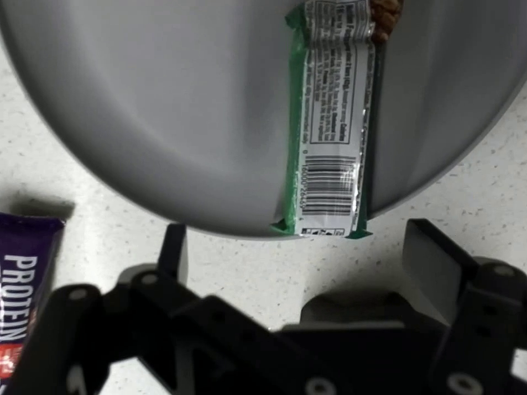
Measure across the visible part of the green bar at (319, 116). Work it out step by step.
Physical size ≈ 3.8 cm
Endpoints: (289, 116), (368, 118)
Apparent size = √((368 - 289)² + (118 - 116)²) = 79 px
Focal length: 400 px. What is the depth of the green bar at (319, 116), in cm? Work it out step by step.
Depth = focal length · physical size / apparent size = 400 · 3.8 / 79 = 19.2 cm
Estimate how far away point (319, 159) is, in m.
0.202
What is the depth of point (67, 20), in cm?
20.1
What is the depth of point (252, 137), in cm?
22.7
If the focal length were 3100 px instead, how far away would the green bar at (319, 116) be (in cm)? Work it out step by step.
Depth = focal length · physical size / apparent size = 3100 · 3.8 / 79 = 149.1 cm
